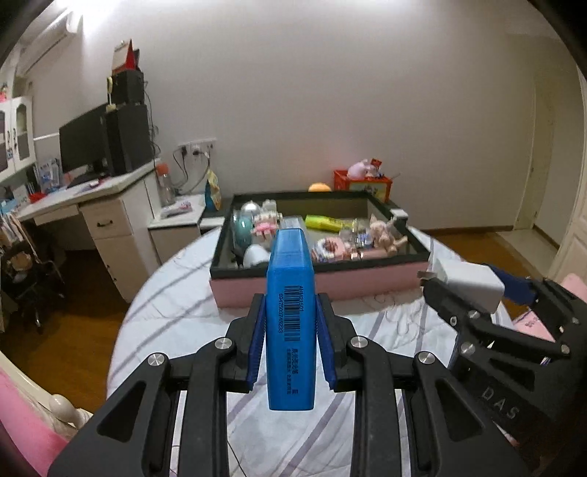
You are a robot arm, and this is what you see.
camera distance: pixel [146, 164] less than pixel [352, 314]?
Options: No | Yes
No
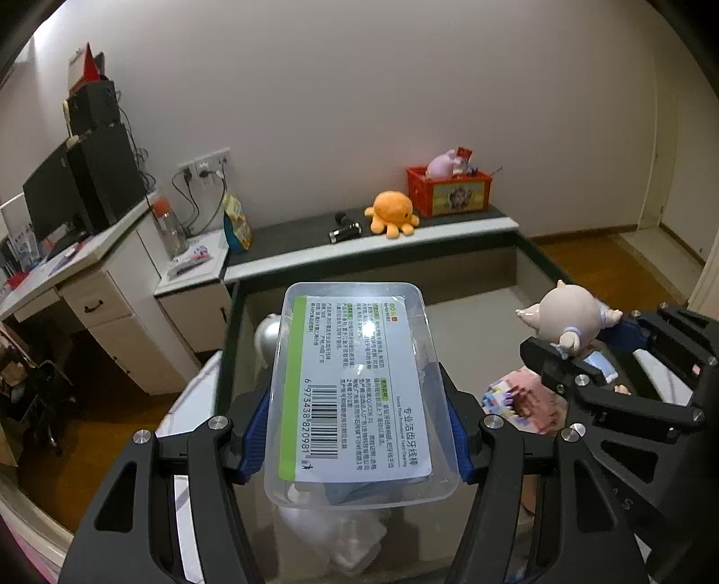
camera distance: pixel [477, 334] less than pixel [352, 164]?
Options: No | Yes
Yes
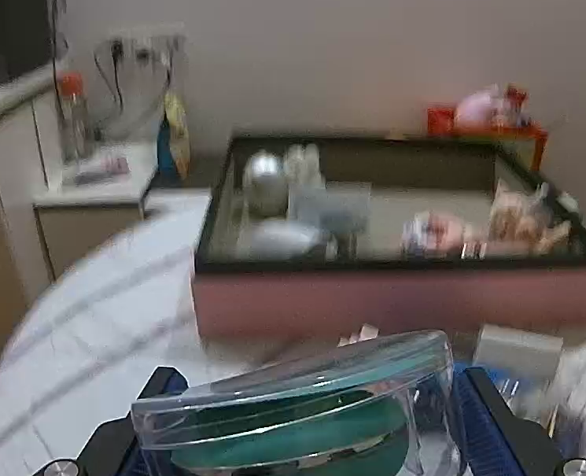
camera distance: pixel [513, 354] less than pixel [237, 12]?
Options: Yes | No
Yes
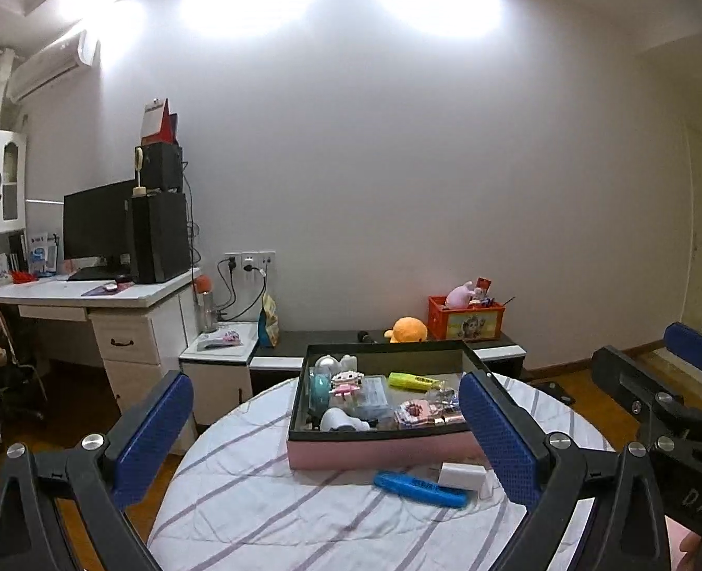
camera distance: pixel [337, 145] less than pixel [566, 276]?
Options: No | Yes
Yes
